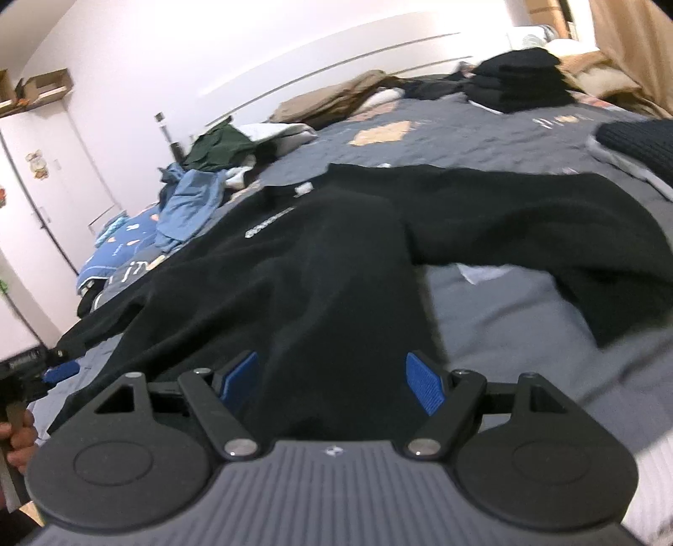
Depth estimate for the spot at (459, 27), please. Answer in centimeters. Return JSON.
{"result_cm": 125.5}
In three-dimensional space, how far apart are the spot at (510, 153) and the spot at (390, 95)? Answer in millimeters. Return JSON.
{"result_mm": 1103}
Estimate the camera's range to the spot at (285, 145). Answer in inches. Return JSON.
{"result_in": 46.9}
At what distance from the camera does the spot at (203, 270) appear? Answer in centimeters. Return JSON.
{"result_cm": 46.8}
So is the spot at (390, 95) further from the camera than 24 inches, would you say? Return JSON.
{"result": true}
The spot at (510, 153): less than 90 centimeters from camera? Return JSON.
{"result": true}
